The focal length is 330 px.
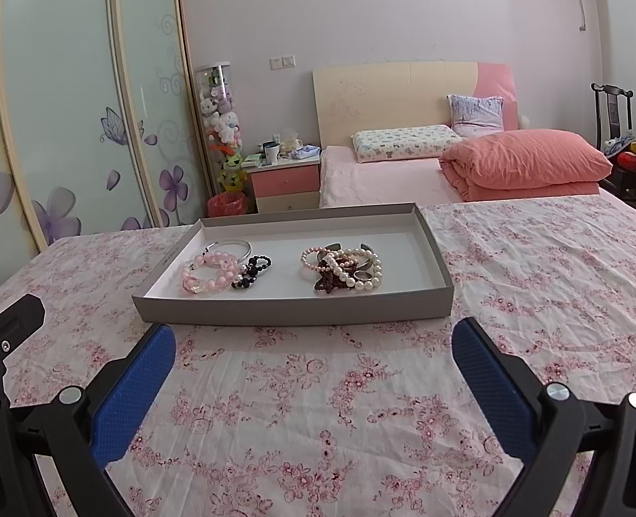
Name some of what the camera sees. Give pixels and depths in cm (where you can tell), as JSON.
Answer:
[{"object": "silver bangle", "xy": [234, 247]}, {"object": "flowered bedspread", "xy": [315, 416], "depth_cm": 22.2}, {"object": "pink bead bracelets", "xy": [206, 275]}, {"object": "dark bead bracelet", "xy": [253, 270]}, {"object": "grey tray", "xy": [293, 311], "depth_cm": 29.8}]

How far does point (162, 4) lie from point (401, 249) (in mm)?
2270

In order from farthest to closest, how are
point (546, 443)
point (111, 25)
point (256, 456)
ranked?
point (111, 25) → point (256, 456) → point (546, 443)

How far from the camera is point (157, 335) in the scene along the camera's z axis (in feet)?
0.304

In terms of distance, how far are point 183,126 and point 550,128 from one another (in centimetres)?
283.3

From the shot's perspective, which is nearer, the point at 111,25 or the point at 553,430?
the point at 553,430

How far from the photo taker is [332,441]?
20.3cm

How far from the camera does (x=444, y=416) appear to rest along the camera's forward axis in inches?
8.02

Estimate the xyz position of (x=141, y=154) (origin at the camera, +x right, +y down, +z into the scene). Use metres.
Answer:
(-0.917, -0.519, 1.491)

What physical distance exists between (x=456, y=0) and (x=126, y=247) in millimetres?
2516

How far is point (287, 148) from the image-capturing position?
7.017 feet

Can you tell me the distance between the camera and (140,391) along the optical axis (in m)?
0.078

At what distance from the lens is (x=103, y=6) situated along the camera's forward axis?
1.015m

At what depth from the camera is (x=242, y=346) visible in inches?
11.62

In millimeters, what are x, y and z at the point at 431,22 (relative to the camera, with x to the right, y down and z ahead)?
(806, -1615, 1795)

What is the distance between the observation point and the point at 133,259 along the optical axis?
1.568 feet

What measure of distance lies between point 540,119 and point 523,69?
431 mm

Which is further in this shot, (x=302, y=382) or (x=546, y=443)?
(x=302, y=382)
